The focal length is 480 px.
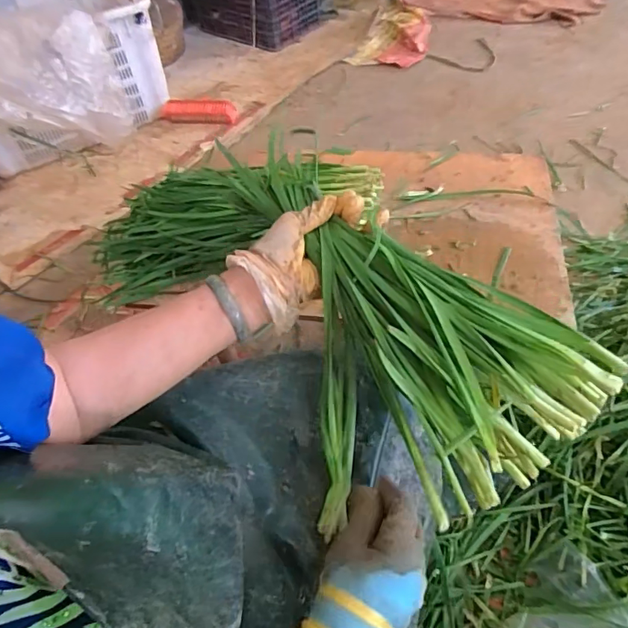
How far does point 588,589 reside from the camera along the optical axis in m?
0.651

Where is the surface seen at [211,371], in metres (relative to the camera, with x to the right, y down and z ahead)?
(-0.102, 0.058, 0.479)

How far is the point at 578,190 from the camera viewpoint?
1271 mm

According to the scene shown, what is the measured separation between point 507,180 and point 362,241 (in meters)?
0.508

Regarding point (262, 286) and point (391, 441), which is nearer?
point (262, 286)

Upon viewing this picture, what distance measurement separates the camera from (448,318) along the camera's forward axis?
1.160 ft

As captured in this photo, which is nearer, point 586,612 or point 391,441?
point 391,441

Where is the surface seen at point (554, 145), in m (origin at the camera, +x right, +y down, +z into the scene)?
(0.731, -0.509, 1.429)

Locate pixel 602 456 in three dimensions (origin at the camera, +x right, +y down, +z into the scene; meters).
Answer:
(0.449, 0.222, 0.719)

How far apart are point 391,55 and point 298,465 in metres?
1.837

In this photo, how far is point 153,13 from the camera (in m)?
1.445

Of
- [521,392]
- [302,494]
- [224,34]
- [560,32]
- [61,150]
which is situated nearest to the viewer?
[521,392]

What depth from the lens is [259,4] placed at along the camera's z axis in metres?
1.868

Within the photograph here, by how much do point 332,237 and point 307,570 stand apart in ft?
0.974

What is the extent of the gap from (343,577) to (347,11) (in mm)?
2397

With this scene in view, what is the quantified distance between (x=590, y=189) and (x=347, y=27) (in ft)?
4.222

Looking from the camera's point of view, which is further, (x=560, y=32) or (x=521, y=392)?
(x=560, y=32)

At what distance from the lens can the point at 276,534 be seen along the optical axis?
0.425 m

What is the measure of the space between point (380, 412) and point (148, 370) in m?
0.212

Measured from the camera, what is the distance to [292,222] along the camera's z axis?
43.3 centimetres

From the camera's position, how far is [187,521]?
0.320 m

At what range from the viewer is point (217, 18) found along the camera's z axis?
2080mm

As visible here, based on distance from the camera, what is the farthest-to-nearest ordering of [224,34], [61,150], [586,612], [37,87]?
1. [224,34]
2. [61,150]
3. [37,87]
4. [586,612]
